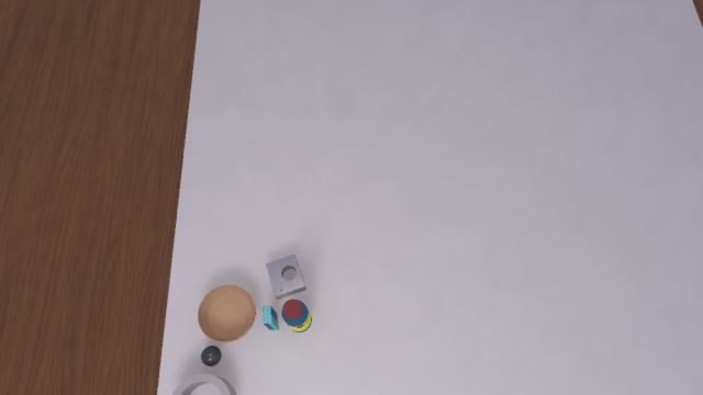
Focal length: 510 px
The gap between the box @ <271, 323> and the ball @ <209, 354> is 0.090 m.
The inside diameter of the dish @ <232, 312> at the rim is 0.098 m.
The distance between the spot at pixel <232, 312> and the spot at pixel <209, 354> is 0.088 m.
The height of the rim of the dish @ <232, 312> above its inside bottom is 0.032 m.
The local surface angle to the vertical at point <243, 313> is 90°.
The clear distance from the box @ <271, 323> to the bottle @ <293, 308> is 0.017 m.
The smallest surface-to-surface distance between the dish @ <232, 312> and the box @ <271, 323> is 0.020 m.
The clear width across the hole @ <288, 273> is 0.028 m.
